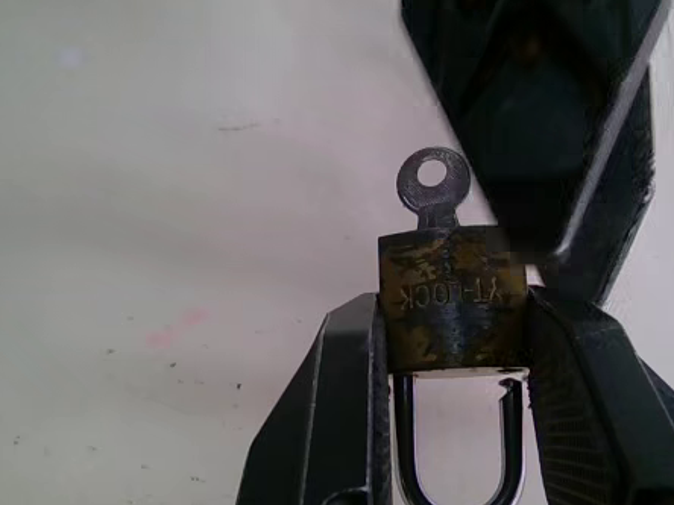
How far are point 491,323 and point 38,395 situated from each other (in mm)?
104

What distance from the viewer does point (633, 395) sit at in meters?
0.06

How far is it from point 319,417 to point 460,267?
0.120ft

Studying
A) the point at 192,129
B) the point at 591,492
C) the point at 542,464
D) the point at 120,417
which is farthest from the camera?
the point at 192,129

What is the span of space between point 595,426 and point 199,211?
0.426 feet

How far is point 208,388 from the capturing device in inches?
6.19

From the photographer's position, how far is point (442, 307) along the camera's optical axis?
91 millimetres

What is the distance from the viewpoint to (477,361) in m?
0.09

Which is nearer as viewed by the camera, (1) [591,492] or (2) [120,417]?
(1) [591,492]

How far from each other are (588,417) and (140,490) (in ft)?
0.37

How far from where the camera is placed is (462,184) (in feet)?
0.33

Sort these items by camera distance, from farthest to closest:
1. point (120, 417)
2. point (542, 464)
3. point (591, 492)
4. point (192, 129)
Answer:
point (192, 129) → point (120, 417) → point (542, 464) → point (591, 492)

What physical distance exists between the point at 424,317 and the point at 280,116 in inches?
4.60

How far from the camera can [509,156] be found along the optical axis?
82mm

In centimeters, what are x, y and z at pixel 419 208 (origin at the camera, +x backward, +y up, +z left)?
(-9.9, 0.7, -1.4)

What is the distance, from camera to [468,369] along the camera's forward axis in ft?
0.29

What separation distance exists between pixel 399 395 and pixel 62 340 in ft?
0.29

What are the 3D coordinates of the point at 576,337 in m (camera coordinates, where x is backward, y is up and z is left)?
(-0.072, -0.011, -0.030)

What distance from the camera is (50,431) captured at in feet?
0.45

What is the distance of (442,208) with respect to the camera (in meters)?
0.10

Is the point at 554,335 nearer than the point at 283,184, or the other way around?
the point at 554,335

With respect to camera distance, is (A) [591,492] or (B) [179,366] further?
(B) [179,366]

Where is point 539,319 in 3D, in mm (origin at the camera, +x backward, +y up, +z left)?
(-85, -10, -29)
